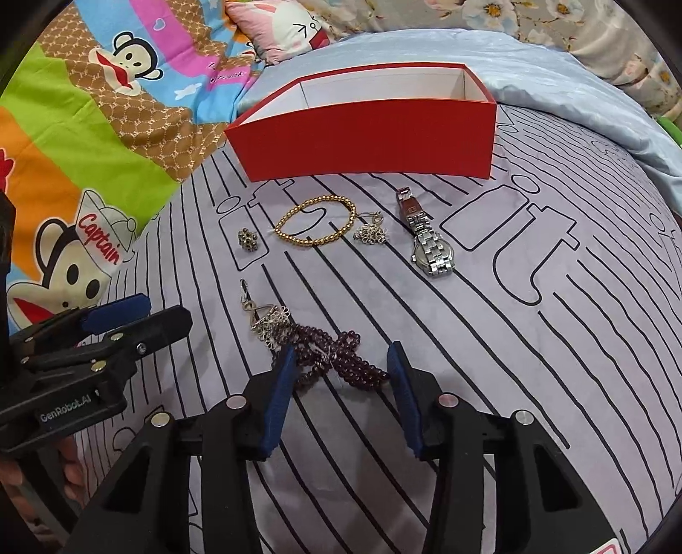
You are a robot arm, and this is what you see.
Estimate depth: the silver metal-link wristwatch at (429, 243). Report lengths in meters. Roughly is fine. 0.15 meters
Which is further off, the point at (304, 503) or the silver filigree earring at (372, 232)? the silver filigree earring at (372, 232)
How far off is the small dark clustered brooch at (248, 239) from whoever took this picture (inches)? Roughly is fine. 7 inches
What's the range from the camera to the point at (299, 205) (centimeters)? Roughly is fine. 20 centimeters
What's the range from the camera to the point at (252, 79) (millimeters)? 464 millimeters
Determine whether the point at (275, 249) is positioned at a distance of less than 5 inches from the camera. nope
